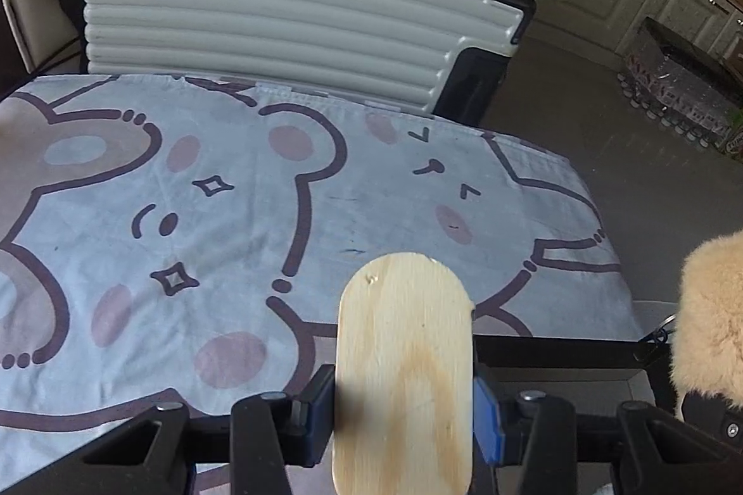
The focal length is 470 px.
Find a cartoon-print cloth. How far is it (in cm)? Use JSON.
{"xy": [132, 242], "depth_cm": 32.9}
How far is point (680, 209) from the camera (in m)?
0.996
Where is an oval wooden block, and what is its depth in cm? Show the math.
Pixel: (403, 364)
Edge pixels: (335, 378), (471, 380)
Span in pixels = sqrt((471 - 335)**2 + (380 - 378)**2) = 136 px
Actual span ~ 4.0 cm
Depth = focal length * actual span / span in pixels = 470 * 4.0 / 136 = 13.8 cm
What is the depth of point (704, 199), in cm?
108.0
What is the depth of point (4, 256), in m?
0.282
